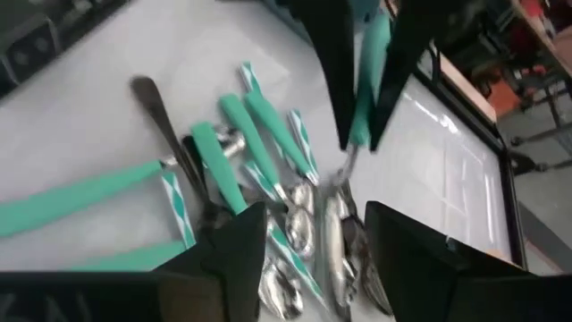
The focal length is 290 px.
Which of the teal handle @ x=233, y=107 or the thick teal-green handle @ x=27, y=214 sits with a smaller gap to the image's lower border?
Options: the teal handle | the thick teal-green handle
=> the thick teal-green handle
If the teal handle @ x=233, y=107 is towed to the right on screen, is it being pulled toward the thick teal-green handle @ x=27, y=214?
Options: yes | no
=> no
Which way in the image would the thick teal-green handle @ x=27, y=214 need to slide to cover the teal handle @ x=233, y=107, right or left?
Options: right | left
=> right
Towing the teal handle @ x=233, y=107 and the thick teal-green handle @ x=27, y=214 away from the lens together, is the thick teal-green handle @ x=27, y=214 the trailing one?
Options: yes | no
=> yes
